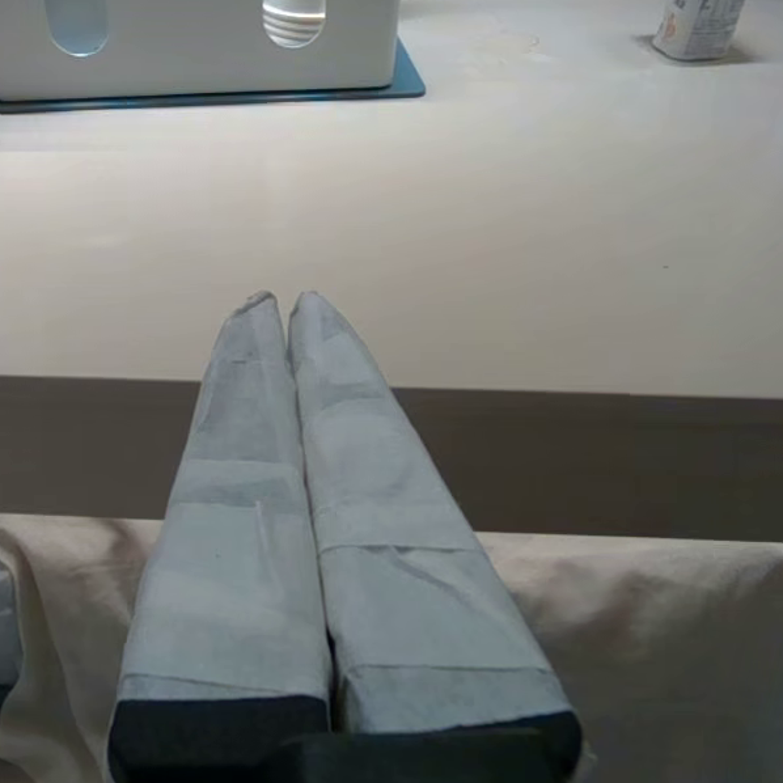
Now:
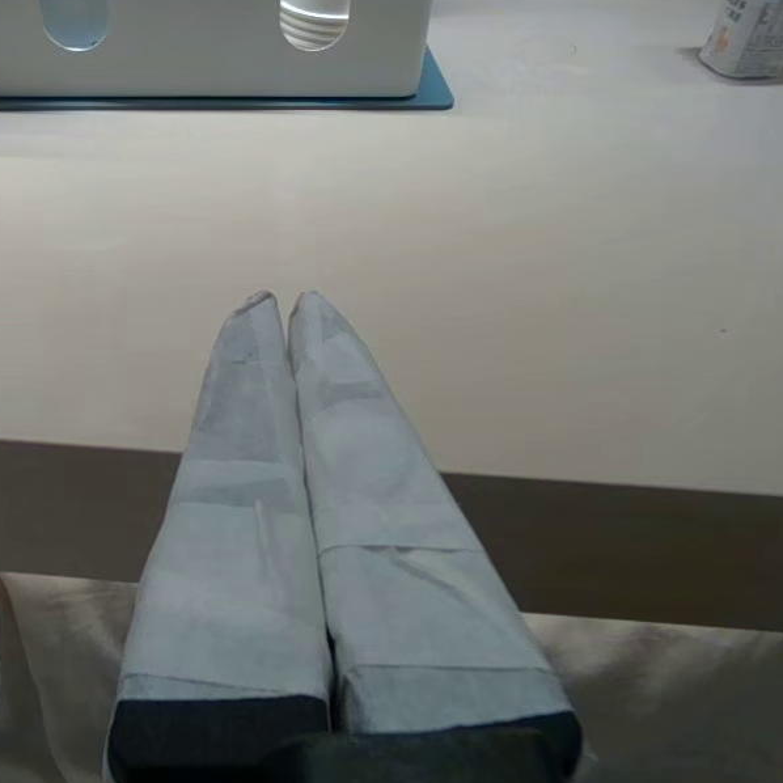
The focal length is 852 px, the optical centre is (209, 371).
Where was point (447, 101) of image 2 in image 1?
[419, 89]
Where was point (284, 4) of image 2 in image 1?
[267, 7]
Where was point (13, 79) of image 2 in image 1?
[24, 84]
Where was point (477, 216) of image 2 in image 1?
[446, 185]
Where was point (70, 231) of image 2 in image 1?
[80, 210]
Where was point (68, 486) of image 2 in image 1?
[88, 421]
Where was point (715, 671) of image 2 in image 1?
[699, 614]
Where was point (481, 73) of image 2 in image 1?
[450, 64]
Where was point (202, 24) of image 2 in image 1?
[193, 27]
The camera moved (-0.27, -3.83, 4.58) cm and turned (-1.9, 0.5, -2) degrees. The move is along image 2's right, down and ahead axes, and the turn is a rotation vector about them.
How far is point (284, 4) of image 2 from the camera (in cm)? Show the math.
In image 1: (267, 7)
Lens distortion: small
Without the rotation = (267, 7) rotated by (1.9, -0.5, 2) degrees = (274, -24)
Disparity in y = -24 - 4 = -28 px
Pixels from centre = -24 - 371 = -395 px
Depth = (focal length × move down - pixels from centre × move ahead) / disparity = (852 × (-3.83) - (-395) × 4.58) / (-28) = (-3263.16 - (-1809.1)) / (-28) = -1454.06 / (-28) = 51.9 cm
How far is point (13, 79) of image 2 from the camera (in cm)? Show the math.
In image 1: (24, 84)
Lens distortion: small
Without the rotation = (24, 84) rotated by (1.9, -0.5, 2) degrees = (25, 45)
Disparity in y = 45 - 79 = -34 px
Pixels from centre = 45 - 371 = -326 px
Depth = (focal length × move down - pixels from centre × move ahead) / disparity = (852 × (-3.83) - (-326) × 4.58) / (-34) = (-3263.16 - (-1493.08)) / (-34) = -1770.08 / (-34) = 52.1 cm
